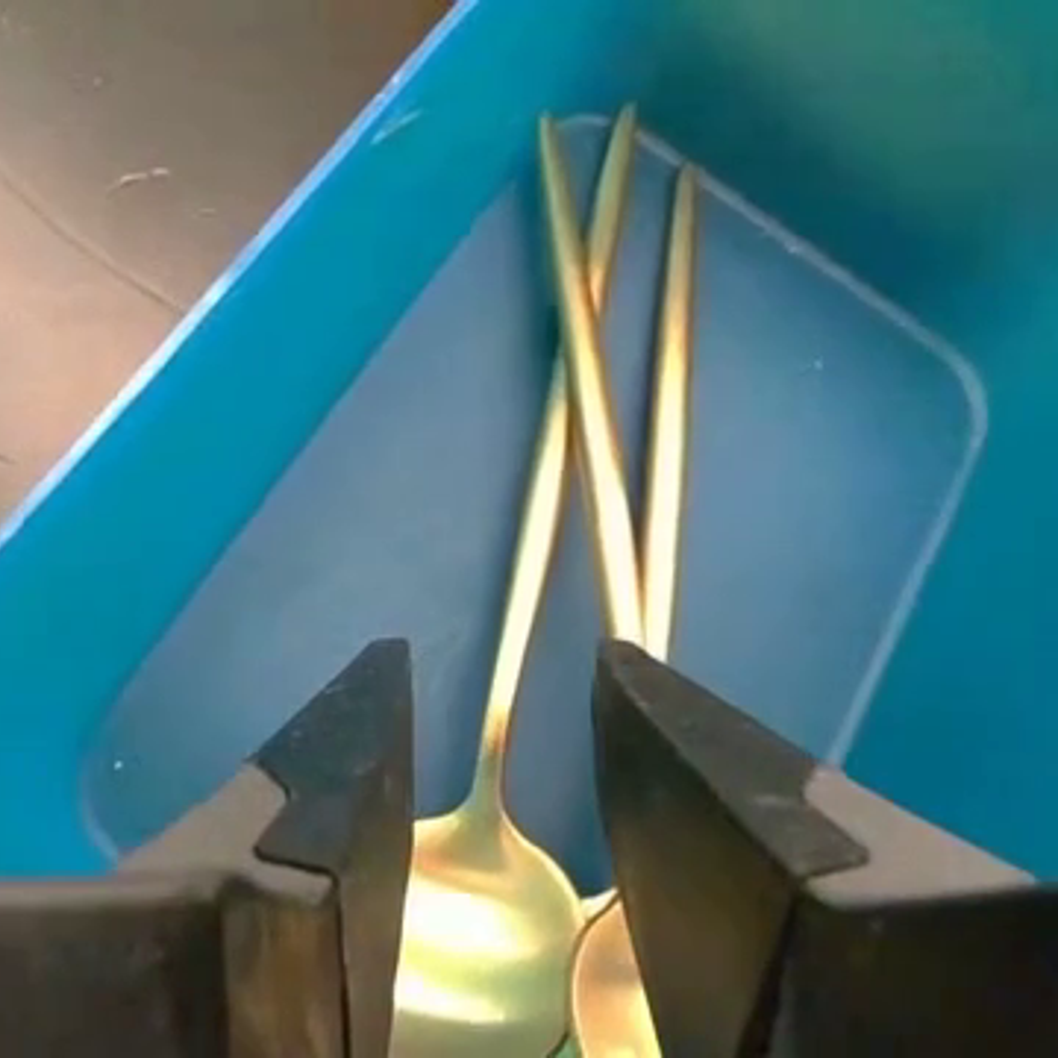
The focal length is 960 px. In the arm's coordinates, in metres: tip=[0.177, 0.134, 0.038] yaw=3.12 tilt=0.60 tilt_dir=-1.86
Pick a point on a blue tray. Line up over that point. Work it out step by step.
Blue tray: pixel (1021, 459)
Spot straight below the gripper: (426, 708)
Offset right in the image ≈ 0.116 m
Offset up in the image ≈ 0.048 m
Image right, in the arm's axes = (cos(yaw), sin(yaw)) = (cos(3.12), sin(3.12)) = (-1.000, 0.022)
Image up, in the arm's axes = (-sin(yaw), cos(yaw)) = (-0.022, -1.000)
Move = offset right × image right + offset up × image up = 0.116 × (-1.000, 0.022) + 0.048 × (-0.022, -1.000) = (-0.117, -0.045) m
Goal = tip + move = (0.177, 0.134) + (-0.117, -0.045) = (0.060, 0.089) m
Length of the move = √((-0.117)² + (-0.045)²) = 0.125 m
Lined up already (within 0.02 m)? 0.125 ≥ 0.02, so no
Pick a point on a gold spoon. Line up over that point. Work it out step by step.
Gold spoon: pixel (492, 900)
Spot straight below the gripper: (426, 708)
Offset right in the image ≈ 0.006 m
Offset up in the image ≈ -0.028 m
Image right, in the arm's axes = (cos(yaw), sin(yaw)) = (cos(3.12), sin(3.12)) = (-1.000, 0.022)
Image up, in the arm's axes = (-sin(yaw), cos(yaw)) = (-0.022, -1.000)
Move = offset right × image right + offset up × image up = 0.006 × (-1.000, 0.022) + (-0.028) × (-0.022, -1.000) = (-0.005, 0.028) m
Goal = tip + move = (0.177, 0.134) + (-0.005, 0.028) = (0.172, 0.162) m
Length of the move = √((-0.005)² + 0.028²) = 0.028 m
Lined up already (within 0.02 m)? 0.028 ≥ 0.02, so no
